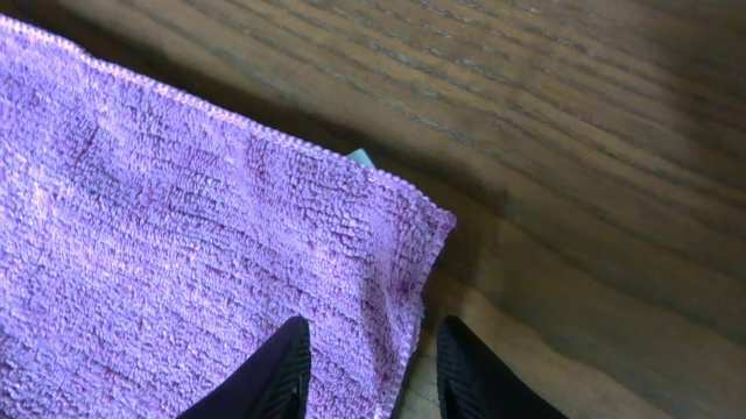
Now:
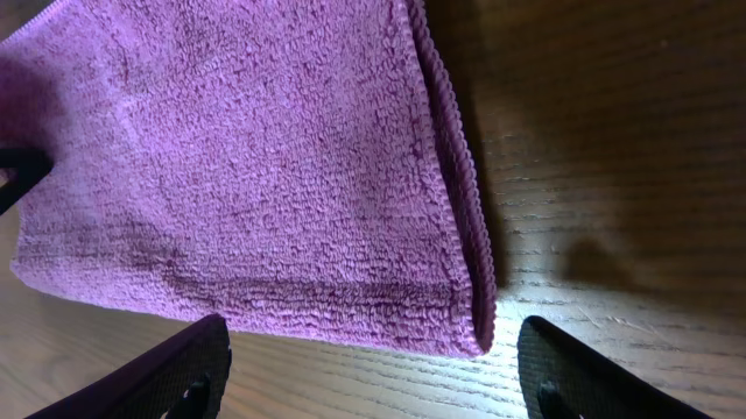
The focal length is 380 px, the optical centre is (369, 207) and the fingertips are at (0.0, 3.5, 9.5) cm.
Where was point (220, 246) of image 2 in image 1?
[65, 388]
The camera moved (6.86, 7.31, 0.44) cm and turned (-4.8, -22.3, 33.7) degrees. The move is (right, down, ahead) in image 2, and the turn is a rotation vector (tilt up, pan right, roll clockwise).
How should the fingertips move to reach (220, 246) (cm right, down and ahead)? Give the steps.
Same point in image 1: (65, 388)
Lens distortion: small
Without the rotation = (65, 388) rotated by (4.8, 22.3, -33.7) degrees = (366, 404)
Parallax in y = 404 − 246 = 158 px
Pixels from centre = 404 − 207 = 197 px
Depth = (focal length × move down − pixels from centre × move ahead) / parallax = (380 × 7.31 − 197 × 0.44) / 158 = (2777.8 − 86.68) / 158 = 2691.12 / 158 = 17.0 cm
Right of the camera = (x − centre x) × depth / focal length = (220 − 369) × 17.0 / 380 = -6.7 cm
Down from the camera = (y − centre y) × depth / focal length = (246 − 207) × 17.0 / 380 = 1.7 cm
From the fingertips = (right, down, depth) − fingertips = (-6.7, 1.7, 17.0) − (0.0, 3.5, 9.5) = (-6.7, -1.8, 7.5) cm
Would the fingertips close on that exact spot? no
